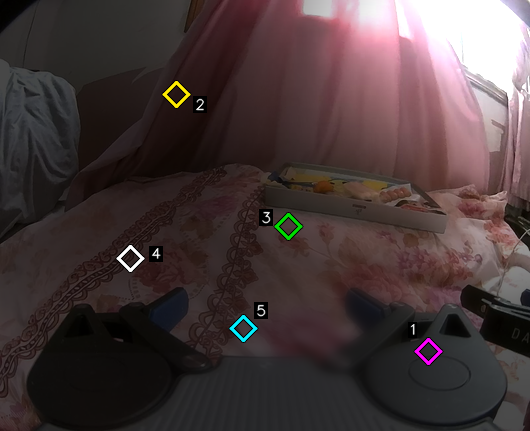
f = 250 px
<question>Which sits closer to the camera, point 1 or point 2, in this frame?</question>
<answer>point 1</answer>
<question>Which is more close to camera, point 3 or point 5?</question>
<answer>point 5</answer>
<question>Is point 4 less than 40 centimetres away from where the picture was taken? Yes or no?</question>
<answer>yes</answer>
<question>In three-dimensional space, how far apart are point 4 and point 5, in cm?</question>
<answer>18.5 centimetres</answer>
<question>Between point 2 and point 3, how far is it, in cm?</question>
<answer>42.4 centimetres</answer>
